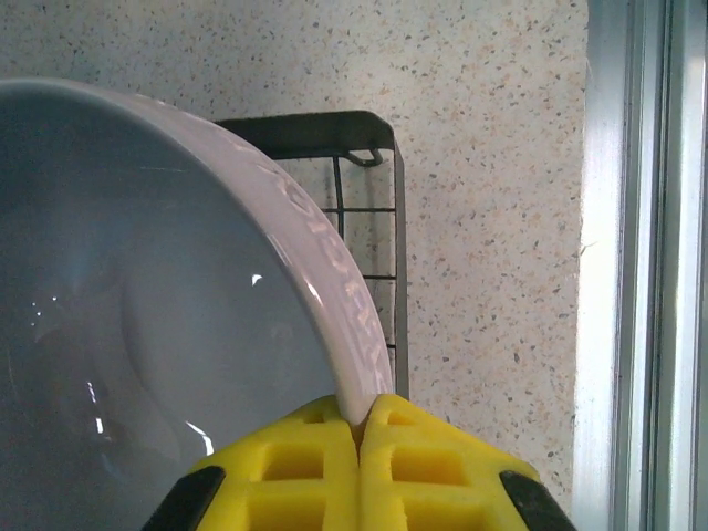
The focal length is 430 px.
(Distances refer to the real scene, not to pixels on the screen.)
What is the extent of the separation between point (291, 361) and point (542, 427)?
159 millimetres

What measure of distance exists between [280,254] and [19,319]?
5.06 inches

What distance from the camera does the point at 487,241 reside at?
23.7 cm

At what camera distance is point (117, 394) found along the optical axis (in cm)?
16.1

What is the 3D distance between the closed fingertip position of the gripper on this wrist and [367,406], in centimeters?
1.5

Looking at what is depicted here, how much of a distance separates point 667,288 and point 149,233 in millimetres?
242

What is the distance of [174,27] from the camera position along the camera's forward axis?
0.921 ft

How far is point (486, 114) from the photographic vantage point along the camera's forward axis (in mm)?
238

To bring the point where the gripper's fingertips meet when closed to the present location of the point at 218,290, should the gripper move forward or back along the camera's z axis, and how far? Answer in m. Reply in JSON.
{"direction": "forward", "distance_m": 0.056}

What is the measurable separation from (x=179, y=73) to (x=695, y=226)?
311 millimetres

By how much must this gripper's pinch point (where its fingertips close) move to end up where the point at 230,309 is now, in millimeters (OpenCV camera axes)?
(-44, -19, 55)

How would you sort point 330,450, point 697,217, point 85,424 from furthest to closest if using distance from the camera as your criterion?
1. point 697,217
2. point 85,424
3. point 330,450

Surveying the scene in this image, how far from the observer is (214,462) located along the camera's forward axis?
0.212ft

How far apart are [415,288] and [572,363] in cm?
9.2

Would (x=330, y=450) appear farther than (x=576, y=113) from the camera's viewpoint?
No

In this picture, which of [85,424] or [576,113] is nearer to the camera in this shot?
[85,424]

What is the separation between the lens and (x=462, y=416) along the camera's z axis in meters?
0.238

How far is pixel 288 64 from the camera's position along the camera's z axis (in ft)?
0.864

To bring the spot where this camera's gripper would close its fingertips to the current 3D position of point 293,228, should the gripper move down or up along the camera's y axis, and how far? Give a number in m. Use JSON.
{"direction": "up", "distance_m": 0.041}

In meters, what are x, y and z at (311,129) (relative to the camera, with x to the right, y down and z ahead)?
(-0.020, -0.063, 0.199)

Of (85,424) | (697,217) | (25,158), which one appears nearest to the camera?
(25,158)

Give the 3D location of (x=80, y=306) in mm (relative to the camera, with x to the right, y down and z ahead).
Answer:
(-101, 16, 158)

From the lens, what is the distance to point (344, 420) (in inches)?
3.08

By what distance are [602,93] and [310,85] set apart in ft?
0.535

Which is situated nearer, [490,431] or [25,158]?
[25,158]

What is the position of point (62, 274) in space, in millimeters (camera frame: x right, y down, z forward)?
(-104, 4, 152)

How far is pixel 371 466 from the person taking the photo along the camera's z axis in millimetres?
64
